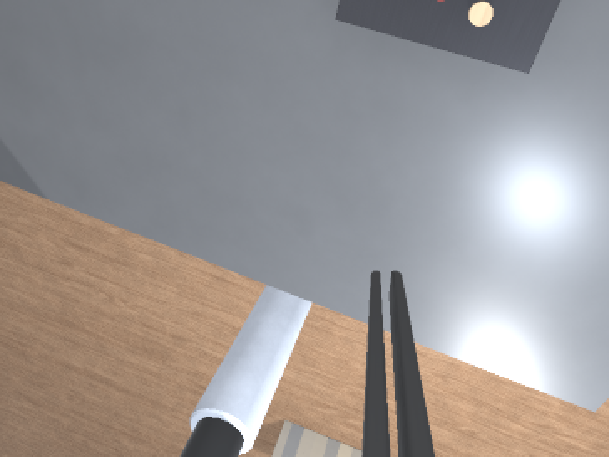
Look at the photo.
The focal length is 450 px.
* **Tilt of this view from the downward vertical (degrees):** 37°
